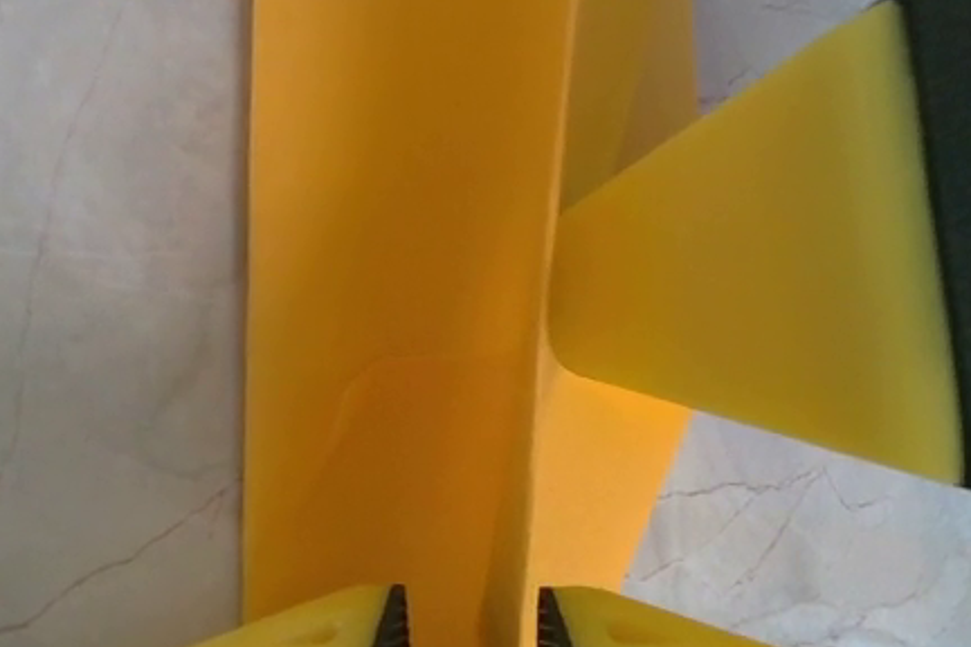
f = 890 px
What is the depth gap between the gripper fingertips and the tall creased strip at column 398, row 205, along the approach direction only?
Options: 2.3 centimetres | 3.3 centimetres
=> 3.3 centimetres
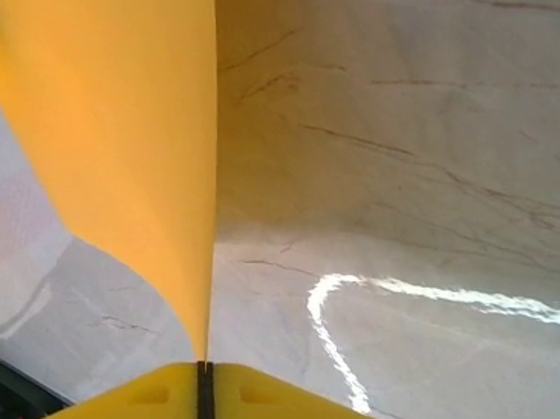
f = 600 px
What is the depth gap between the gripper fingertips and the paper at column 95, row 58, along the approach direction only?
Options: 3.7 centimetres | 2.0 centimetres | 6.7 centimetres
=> 3.7 centimetres
